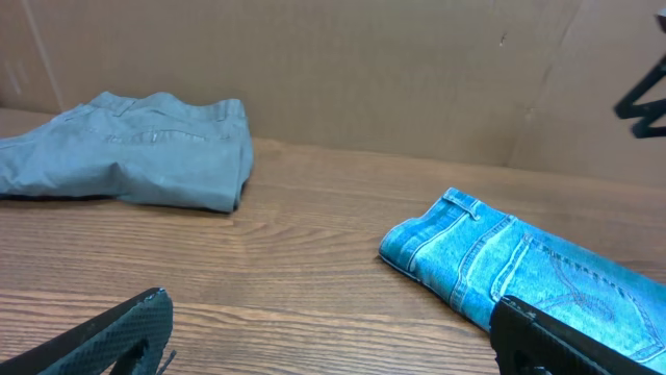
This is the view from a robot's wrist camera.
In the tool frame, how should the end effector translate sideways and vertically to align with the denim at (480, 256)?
Shift 15.2 centimeters to the right and 14.7 centimeters down.
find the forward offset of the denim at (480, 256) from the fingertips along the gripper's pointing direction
21.4 centimeters forward.
